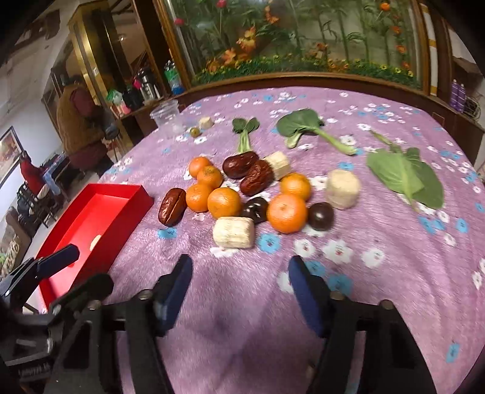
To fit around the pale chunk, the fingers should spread 3.8 cm.
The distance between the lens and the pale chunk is 15.9 cm.
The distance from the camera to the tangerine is 15.6 cm.
